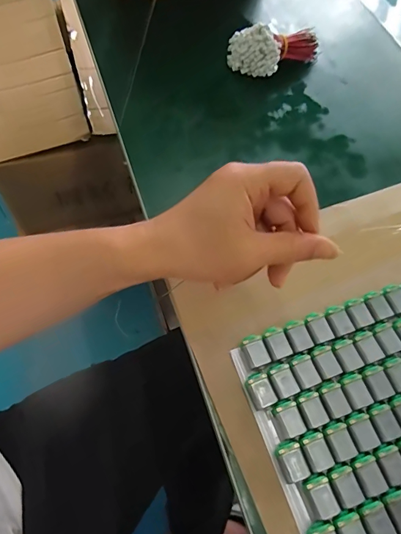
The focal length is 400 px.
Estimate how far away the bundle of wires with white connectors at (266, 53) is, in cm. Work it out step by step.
Edge pixels: (227, 46), (315, 57)
Physical size: about 10.8 cm
Size in the image = sqrt((315 - 227)^2 + (57 - 46)^2) = 89 px
Depth = focal length * physical size / size in the image = 400 * 10.8 / 89 = 48.5 cm
